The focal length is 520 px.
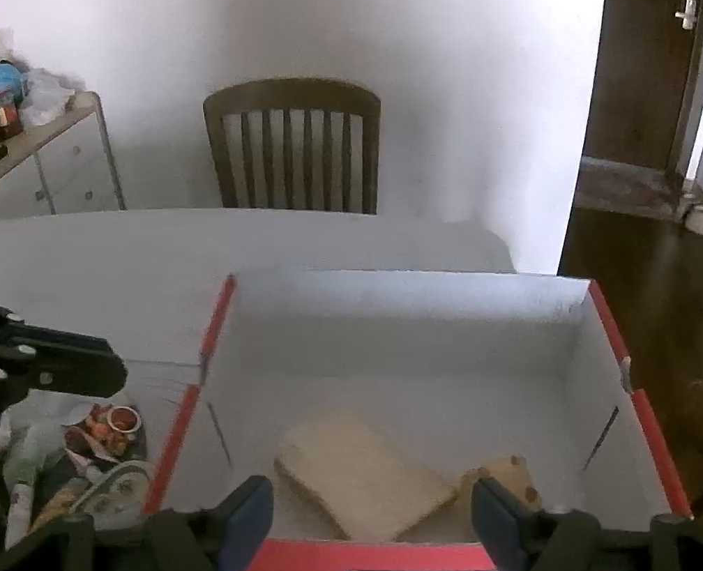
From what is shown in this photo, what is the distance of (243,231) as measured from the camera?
0.66 meters

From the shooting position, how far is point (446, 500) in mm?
316

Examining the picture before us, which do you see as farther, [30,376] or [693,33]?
[693,33]

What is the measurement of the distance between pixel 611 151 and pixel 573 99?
186.4 centimetres

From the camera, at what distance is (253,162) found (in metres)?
1.35

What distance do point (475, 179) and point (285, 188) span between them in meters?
0.50

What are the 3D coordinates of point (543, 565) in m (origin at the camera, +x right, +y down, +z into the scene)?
(0.031, 0.044, 0.070)

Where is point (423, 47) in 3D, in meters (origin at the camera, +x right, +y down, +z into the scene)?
(0.163, -0.576, 1.144)

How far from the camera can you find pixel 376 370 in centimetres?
43.7

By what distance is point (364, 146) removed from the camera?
1.21 metres

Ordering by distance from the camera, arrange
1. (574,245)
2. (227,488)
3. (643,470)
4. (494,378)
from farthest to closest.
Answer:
(574,245), (494,378), (227,488), (643,470)

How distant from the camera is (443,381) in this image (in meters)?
0.43

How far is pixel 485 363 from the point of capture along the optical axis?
1.388 ft

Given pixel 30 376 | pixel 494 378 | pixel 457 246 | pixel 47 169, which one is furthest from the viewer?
pixel 47 169

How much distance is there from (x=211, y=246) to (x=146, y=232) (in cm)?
12.0

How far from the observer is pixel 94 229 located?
702mm

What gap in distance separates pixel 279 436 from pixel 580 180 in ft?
8.44

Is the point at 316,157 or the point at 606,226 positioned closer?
the point at 316,157

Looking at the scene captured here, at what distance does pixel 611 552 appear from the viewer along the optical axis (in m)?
0.08

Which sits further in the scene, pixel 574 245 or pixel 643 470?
pixel 574 245

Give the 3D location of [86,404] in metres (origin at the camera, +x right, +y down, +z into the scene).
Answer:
(-0.246, 0.101, 0.426)

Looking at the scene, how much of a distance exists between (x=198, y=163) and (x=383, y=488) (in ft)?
4.15

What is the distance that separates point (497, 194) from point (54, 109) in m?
1.22
